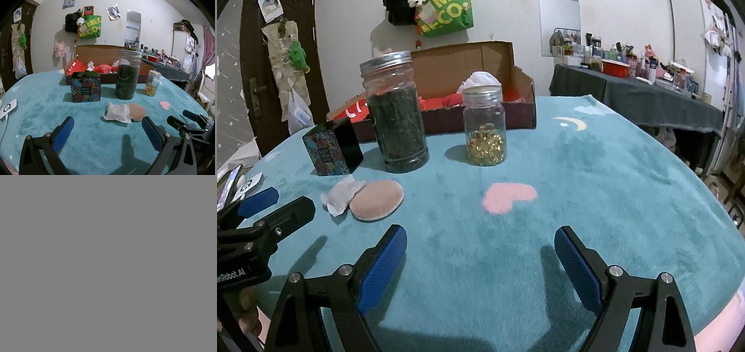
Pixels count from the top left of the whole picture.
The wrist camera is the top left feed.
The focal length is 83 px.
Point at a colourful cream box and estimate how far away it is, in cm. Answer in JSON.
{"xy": [86, 88], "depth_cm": 17.7}
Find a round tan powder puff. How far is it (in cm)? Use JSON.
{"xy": [137, 111], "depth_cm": 16.4}
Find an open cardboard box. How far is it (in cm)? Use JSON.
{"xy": [107, 57], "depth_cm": 48.2}
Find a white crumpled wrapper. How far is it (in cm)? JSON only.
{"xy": [117, 112], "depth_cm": 15.5}
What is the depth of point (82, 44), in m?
1.09
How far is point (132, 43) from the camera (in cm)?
121.4
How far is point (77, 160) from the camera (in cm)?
8.1
